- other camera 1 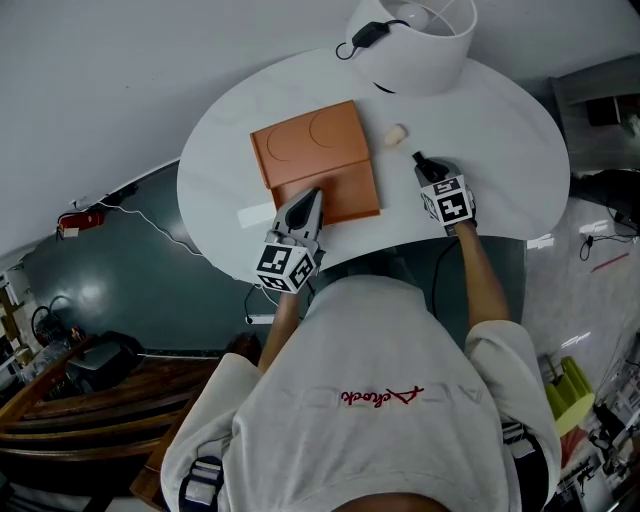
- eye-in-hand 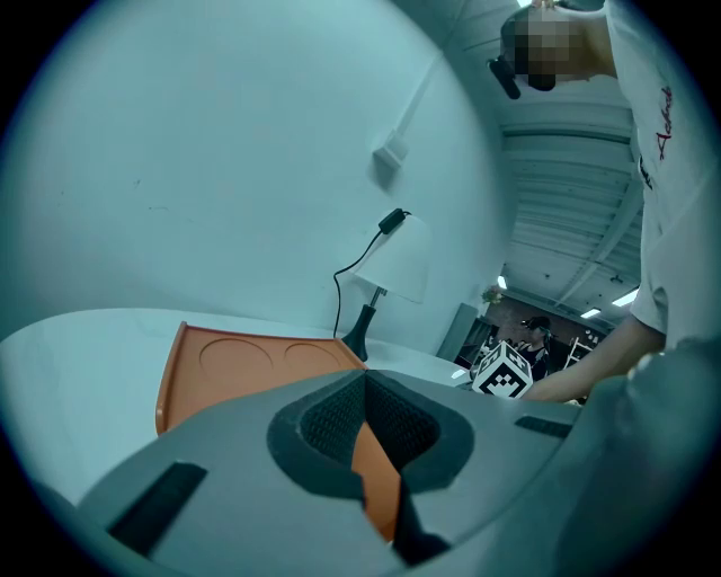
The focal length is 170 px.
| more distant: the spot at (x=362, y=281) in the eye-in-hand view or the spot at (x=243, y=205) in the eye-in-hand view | the spot at (x=362, y=281) in the eye-in-hand view |
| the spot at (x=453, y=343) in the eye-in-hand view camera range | 106.5 cm |
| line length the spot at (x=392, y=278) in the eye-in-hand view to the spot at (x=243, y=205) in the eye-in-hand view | 34.4 cm |
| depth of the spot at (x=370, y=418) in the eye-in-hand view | 9.0 cm |
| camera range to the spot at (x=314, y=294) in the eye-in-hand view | 45.7 cm |
